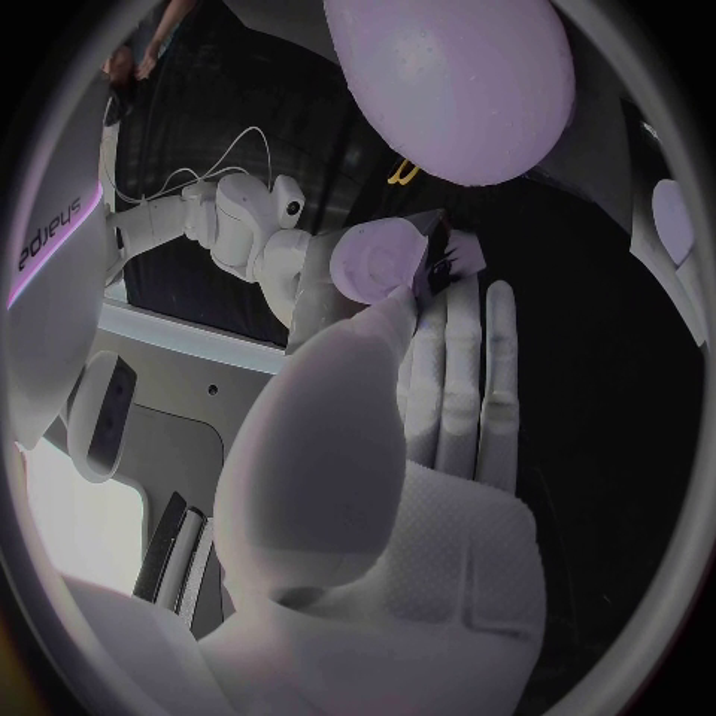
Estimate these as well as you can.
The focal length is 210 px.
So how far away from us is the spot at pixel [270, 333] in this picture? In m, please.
1.556 metres
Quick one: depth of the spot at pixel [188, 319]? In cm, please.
122.9 centimetres
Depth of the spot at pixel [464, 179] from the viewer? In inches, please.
3.9 inches
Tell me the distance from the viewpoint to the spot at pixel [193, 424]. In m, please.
1.054 metres
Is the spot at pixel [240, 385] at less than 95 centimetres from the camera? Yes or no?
No
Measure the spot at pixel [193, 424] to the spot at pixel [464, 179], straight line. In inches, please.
62.6 inches
